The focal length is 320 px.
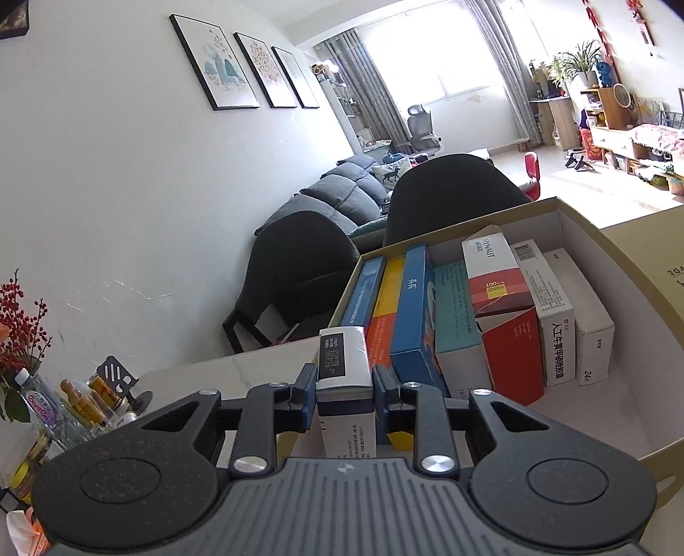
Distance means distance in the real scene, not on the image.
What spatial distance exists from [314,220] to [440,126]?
359.0cm

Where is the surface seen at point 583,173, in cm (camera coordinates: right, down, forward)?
(191.4, -98.9, 189.3)

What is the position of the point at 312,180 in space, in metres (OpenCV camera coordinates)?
(-0.209, -0.761, 1.990)

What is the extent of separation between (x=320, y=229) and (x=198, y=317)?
503 mm

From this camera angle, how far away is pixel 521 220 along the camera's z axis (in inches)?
11.77

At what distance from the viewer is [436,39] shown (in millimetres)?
3121

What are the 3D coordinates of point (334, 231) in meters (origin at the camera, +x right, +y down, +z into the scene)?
(-0.033, -0.221, 1.062)

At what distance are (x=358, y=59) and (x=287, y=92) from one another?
7.408 feet

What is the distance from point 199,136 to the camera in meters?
1.14

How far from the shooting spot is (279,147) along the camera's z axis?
1720 mm

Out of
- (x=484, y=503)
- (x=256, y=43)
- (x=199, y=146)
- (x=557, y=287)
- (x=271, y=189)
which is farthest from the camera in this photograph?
(x=256, y=43)

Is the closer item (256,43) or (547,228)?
(547,228)

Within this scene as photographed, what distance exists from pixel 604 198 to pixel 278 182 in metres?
2.06

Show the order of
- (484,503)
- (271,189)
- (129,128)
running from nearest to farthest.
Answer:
(484,503)
(129,128)
(271,189)

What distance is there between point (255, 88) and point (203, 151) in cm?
83.1

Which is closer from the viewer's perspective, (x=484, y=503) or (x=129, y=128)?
(x=484, y=503)

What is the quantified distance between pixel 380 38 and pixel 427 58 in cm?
70.4

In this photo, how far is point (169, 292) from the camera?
34.46 inches

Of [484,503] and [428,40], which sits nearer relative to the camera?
[484,503]

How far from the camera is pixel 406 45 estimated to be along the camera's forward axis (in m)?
3.28

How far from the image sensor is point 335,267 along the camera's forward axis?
111.0 cm

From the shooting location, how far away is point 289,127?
1908 mm

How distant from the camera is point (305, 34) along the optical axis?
262.0 cm
